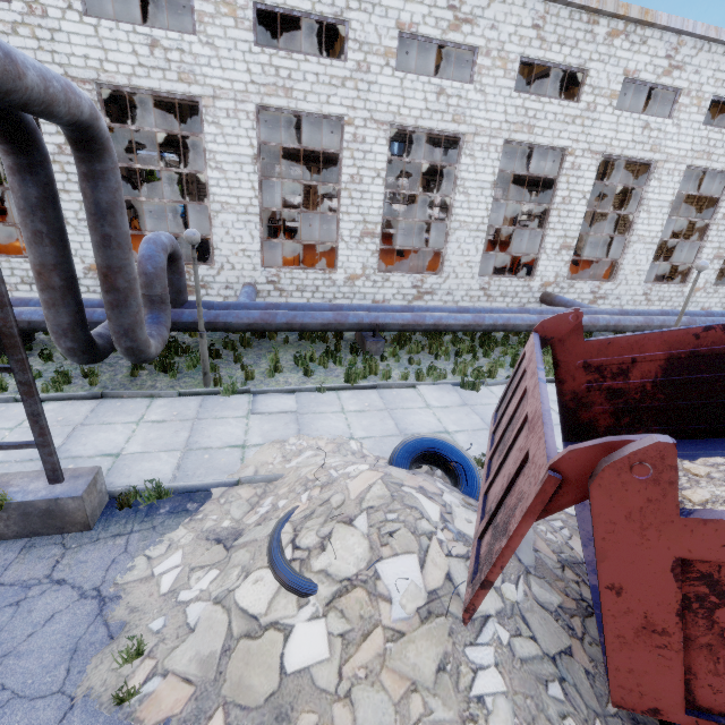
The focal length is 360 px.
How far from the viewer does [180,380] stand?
8.70 meters

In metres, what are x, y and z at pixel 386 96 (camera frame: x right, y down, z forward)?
(0.83, -9.01, 12.29)

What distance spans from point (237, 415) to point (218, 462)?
4.99ft

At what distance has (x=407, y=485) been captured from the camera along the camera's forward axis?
4.47 metres

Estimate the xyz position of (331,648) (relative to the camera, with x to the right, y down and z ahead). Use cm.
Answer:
(-28, 255, 323)

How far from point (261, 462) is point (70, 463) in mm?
2975

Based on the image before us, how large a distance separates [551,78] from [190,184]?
23912mm

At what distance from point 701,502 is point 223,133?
14247mm

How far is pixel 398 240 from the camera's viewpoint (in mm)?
28156

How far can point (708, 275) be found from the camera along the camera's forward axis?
60.5 ft

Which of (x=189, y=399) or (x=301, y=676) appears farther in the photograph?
(x=189, y=399)

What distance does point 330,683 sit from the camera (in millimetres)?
3123

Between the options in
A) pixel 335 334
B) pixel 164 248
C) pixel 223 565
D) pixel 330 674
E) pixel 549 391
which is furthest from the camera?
pixel 335 334

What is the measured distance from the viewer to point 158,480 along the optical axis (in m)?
5.17

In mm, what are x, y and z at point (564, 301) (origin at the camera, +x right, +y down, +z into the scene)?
(8559, -2565, 15344)

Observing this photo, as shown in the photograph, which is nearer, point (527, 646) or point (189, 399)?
point (527, 646)

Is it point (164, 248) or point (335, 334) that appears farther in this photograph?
point (335, 334)

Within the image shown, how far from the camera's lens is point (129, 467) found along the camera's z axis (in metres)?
5.77

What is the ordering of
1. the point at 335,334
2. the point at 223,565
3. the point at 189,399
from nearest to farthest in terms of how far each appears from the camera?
the point at 223,565 → the point at 189,399 → the point at 335,334

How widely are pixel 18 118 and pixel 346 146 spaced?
9575mm

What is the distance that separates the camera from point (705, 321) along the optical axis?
13.6m

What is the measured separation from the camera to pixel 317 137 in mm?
27594

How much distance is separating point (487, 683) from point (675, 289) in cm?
2218
